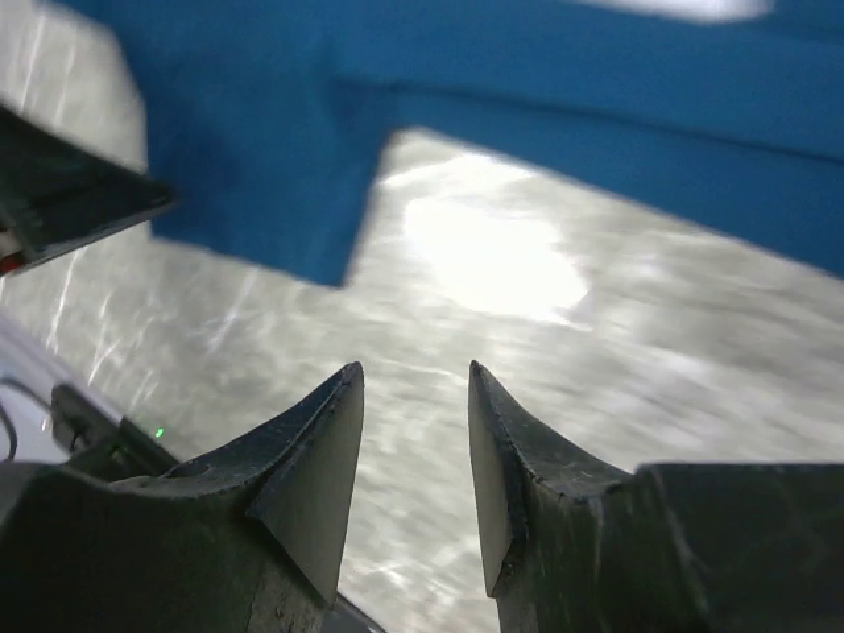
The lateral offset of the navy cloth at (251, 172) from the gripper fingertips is 0.096m to the left.
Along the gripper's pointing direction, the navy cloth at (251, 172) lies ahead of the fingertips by 0.160m.
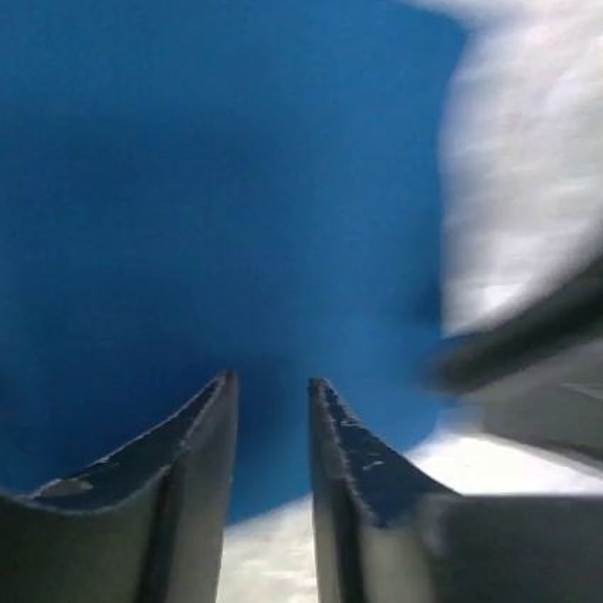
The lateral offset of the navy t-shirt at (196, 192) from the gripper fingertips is 0.030m to the left.
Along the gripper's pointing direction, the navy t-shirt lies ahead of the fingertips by 0.084m.
